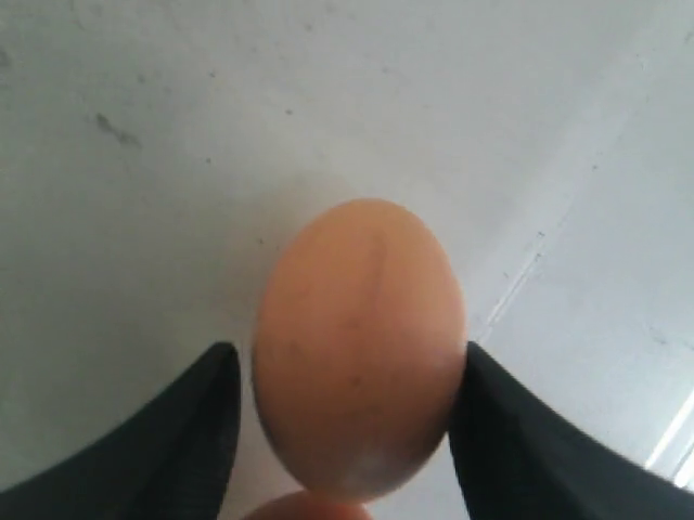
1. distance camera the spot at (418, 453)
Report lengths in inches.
roughly 3.8 in
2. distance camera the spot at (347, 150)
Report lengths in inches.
roughly 4.9 in
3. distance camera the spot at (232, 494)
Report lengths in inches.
roughly 5.4 in
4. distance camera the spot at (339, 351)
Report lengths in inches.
roughly 3.5 in
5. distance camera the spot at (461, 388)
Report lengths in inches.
roughly 4.1 in
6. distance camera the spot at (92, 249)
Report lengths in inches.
roughly 4.4 in
